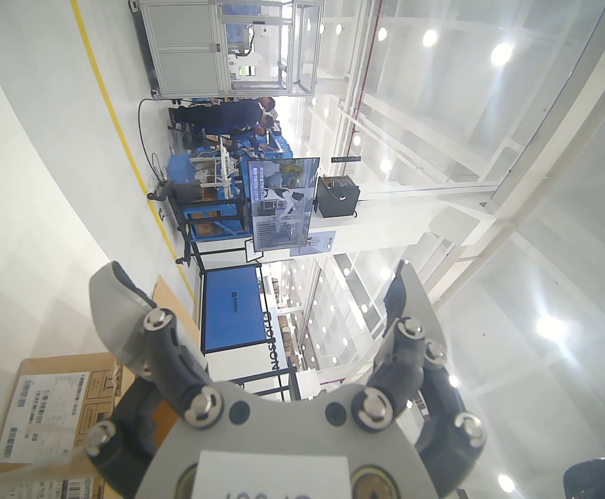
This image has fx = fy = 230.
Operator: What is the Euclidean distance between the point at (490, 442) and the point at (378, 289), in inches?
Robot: 238.7
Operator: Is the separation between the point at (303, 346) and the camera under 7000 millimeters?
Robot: No.
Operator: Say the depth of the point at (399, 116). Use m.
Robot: 6.979
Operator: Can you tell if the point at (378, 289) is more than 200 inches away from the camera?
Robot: Yes.
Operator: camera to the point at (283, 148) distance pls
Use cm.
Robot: 483.0
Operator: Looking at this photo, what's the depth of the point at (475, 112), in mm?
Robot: 5330
